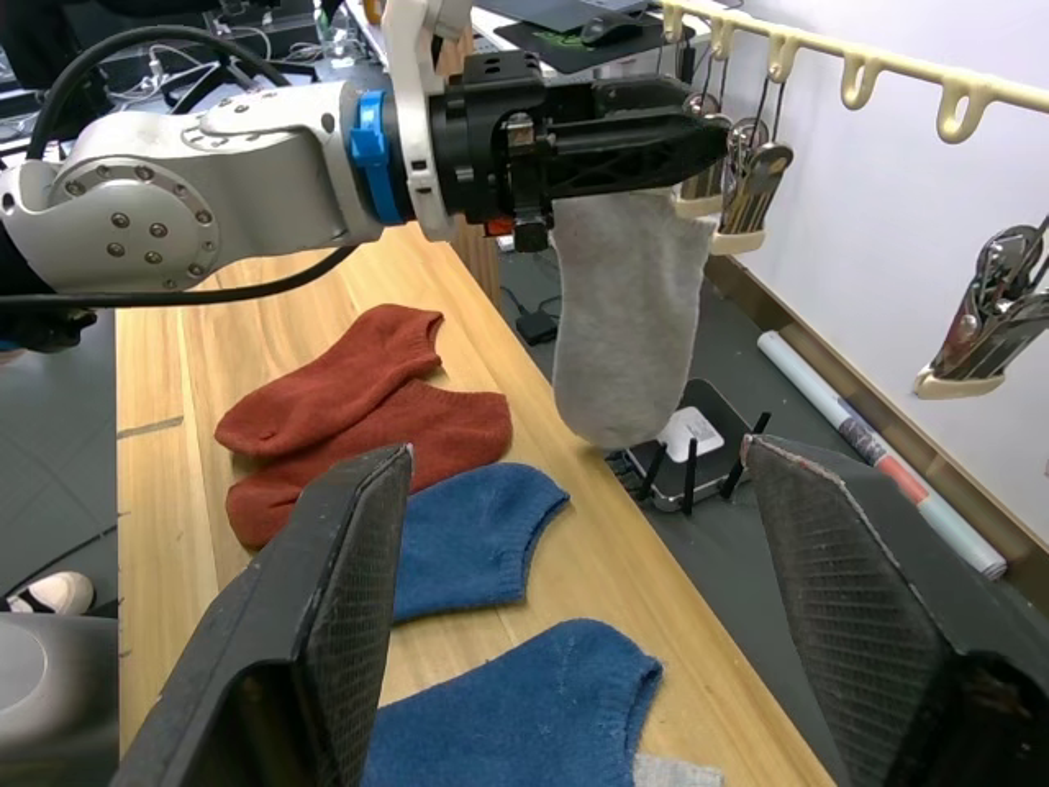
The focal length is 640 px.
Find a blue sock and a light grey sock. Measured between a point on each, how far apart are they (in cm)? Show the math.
Blue sock: at (551, 714), depth: about 30.6 cm
Light grey sock: at (631, 258), depth: about 31.4 cm
Offset across the image: about 22.4 cm
Depth offset = 31.4 - 30.6 = 0.8 cm
Total distance = sqrt(offset across the image^2 + depth offset^2) = sqrt(22.4^2 + 0.8^2) = 22.4 cm
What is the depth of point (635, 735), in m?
0.298
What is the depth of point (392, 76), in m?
0.225
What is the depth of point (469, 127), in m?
0.233
